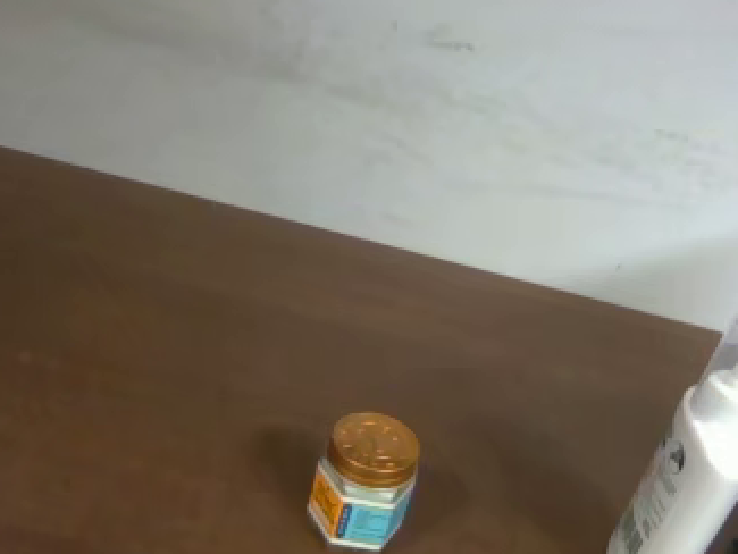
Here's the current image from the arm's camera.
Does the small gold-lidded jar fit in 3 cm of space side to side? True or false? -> false
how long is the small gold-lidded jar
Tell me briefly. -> around 6.2 cm
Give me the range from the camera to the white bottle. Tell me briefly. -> I'd say 29.0 cm.
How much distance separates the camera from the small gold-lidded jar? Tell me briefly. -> I'd estimate 31.1 cm.
